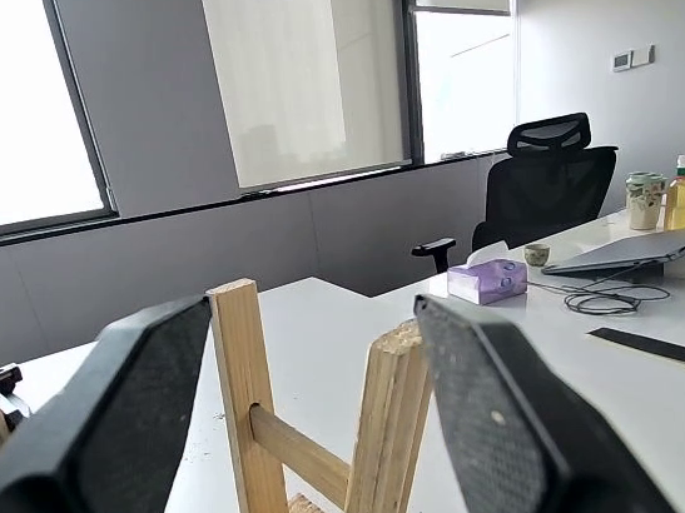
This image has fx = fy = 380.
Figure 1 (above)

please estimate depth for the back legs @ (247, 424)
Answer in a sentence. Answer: Seen from the camera, the back legs @ (247, 424) lie at a depth of 20.2 centimeters.
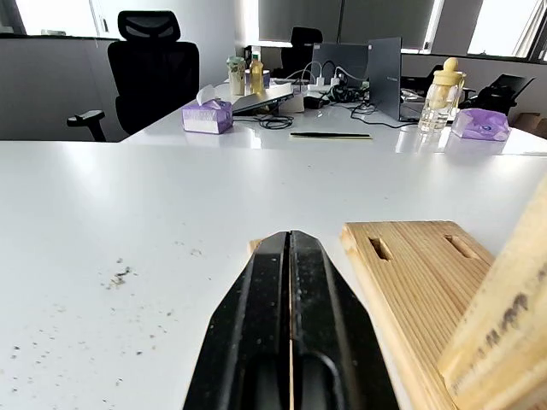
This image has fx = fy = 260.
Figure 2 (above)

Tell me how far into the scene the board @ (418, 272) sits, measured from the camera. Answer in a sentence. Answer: The estimated depth of the board @ (418, 272) from the camera is 24.1 centimeters.
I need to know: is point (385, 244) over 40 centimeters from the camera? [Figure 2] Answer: no
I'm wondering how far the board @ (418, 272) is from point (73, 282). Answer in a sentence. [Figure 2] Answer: Going straight from point (73, 282) to the board @ (418, 272) covers 32.3 centimeters.
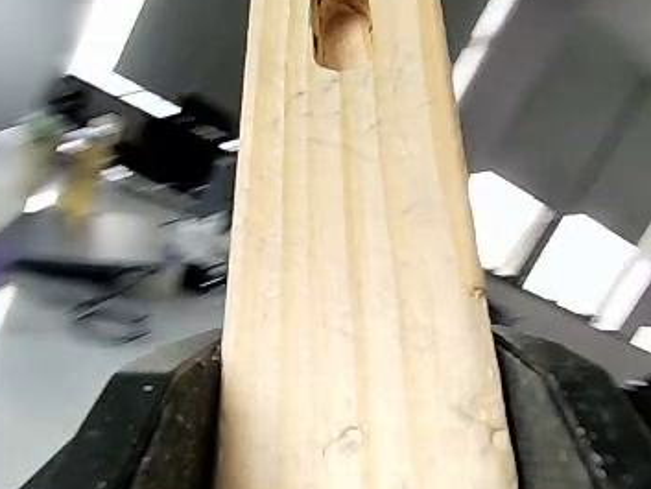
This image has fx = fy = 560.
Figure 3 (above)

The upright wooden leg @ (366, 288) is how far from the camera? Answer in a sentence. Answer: The estimated depth of the upright wooden leg @ (366, 288) from the camera is 8.4 centimeters.
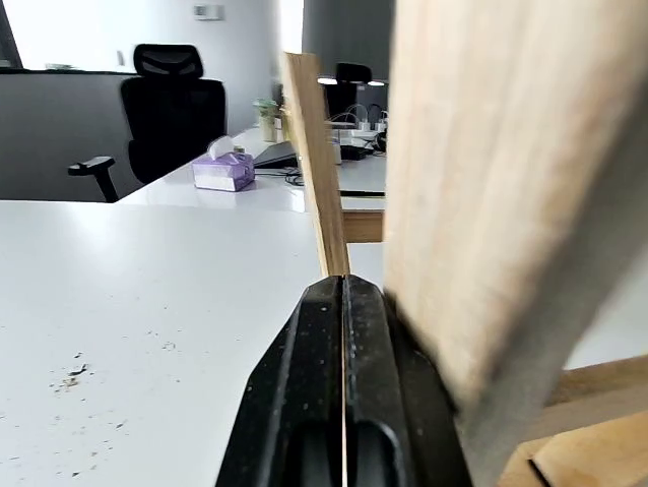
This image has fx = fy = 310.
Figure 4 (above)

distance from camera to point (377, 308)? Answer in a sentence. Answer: From where the picture was taken, point (377, 308) is about 7.2 centimeters away.
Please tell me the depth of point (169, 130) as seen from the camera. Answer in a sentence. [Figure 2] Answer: From the lens, point (169, 130) is about 69.9 centimeters away.
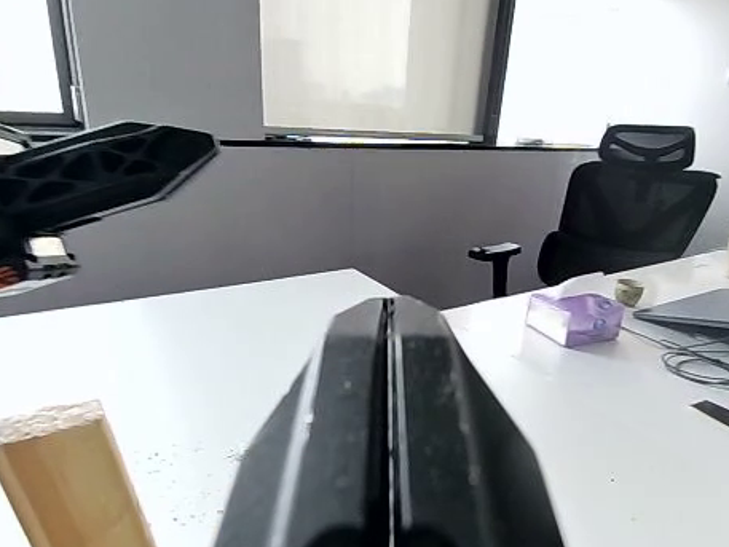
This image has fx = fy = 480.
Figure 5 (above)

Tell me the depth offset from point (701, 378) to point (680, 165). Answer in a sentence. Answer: How much farther point (680, 165) is than point (701, 378) from the camera: 93.2 centimeters.
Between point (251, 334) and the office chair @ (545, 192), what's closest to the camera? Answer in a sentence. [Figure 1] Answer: Of the two, point (251, 334) and the office chair @ (545, 192), the one nearest the camera is point (251, 334).
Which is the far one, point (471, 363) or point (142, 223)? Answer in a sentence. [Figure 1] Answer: Between point (471, 363) and point (142, 223), the greater distance from the camera belongs to point (142, 223).
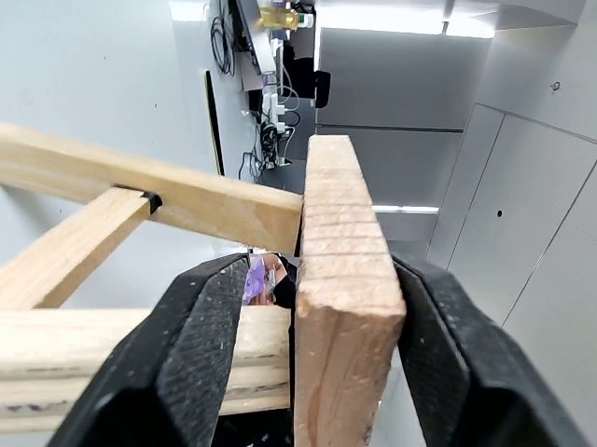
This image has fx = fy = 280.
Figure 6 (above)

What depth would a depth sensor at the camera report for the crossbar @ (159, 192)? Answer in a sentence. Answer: The crossbar @ (159, 192) sits 17.0 centimeters from the camera.
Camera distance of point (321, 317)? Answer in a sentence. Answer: The z-distance from the camera to point (321, 317) is 6.8 centimeters.
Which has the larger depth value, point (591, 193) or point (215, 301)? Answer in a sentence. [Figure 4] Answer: Of point (591, 193) and point (215, 301), the camera is farther from point (215, 301).
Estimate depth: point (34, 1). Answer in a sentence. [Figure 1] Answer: Point (34, 1) is at a depth of 124.6 centimeters.
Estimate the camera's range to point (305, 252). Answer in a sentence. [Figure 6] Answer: Along the camera's viewing axis, point (305, 252) is 8.3 centimeters out.
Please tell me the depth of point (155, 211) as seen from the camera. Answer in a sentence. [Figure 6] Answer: The z-distance from the camera to point (155, 211) is 17.6 centimeters.
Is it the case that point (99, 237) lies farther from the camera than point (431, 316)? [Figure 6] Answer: yes
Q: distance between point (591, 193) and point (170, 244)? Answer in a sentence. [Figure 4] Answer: As the crow flies, point (591, 193) to point (170, 244) is 50.7 centimeters.
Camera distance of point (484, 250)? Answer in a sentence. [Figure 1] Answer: Judging by eye, point (484, 250) is 78.2 centimeters from the camera.
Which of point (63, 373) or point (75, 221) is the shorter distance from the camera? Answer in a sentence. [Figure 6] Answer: The nearer to the camera, of point (63, 373) and point (75, 221), is point (63, 373).
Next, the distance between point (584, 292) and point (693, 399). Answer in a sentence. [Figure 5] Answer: A straight line from point (584, 292) to point (693, 399) would be 22.4 centimeters long.
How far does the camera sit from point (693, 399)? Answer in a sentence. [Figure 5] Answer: The depth of point (693, 399) is 61.1 centimeters.
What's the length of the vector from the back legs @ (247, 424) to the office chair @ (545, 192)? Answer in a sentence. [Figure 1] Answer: Between the back legs @ (247, 424) and the office chair @ (545, 192), the distance is 180.7 centimeters.
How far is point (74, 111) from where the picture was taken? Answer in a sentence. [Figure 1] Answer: In camera coordinates, point (74, 111) has a depth of 131.7 centimeters.
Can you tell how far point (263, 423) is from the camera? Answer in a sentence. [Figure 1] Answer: The depth of point (263, 423) is 19.7 centimeters.
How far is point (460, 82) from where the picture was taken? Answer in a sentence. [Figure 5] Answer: The distance between the lens and point (460, 82) is 193.8 centimeters.
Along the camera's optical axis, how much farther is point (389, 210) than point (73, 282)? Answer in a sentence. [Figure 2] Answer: How much farther point (389, 210) is than point (73, 282) from the camera: 13.6 centimeters.
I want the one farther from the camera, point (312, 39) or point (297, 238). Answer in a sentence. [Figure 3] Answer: When point (312, 39) and point (297, 238) are compared by camera distance, the farther is point (312, 39).
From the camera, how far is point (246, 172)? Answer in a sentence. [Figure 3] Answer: The depth of point (246, 172) is 10.1 centimeters.
